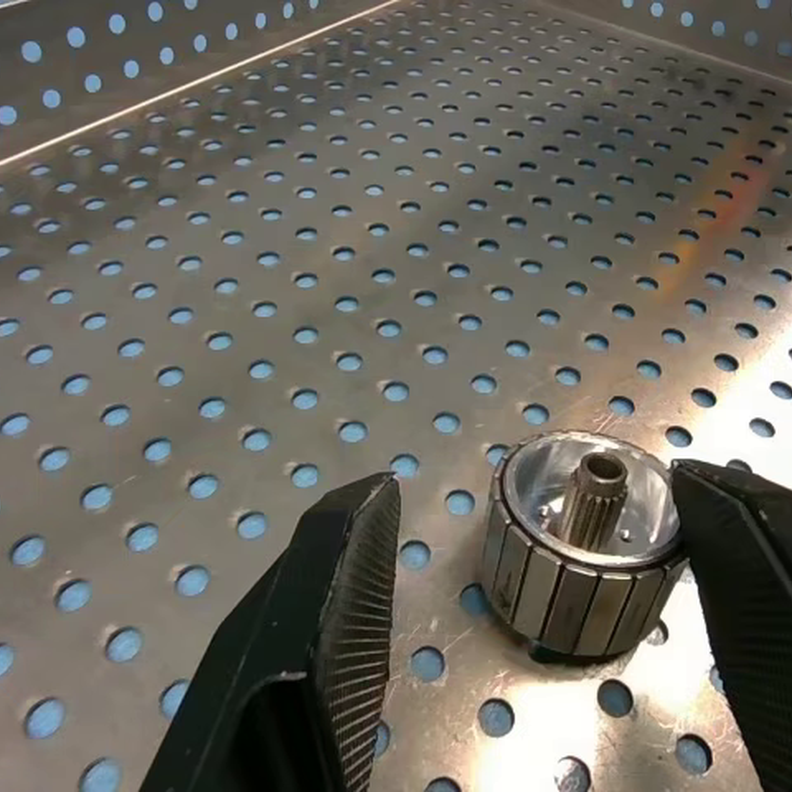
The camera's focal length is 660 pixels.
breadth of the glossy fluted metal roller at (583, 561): 34 mm
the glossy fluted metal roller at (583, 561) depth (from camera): 106 mm
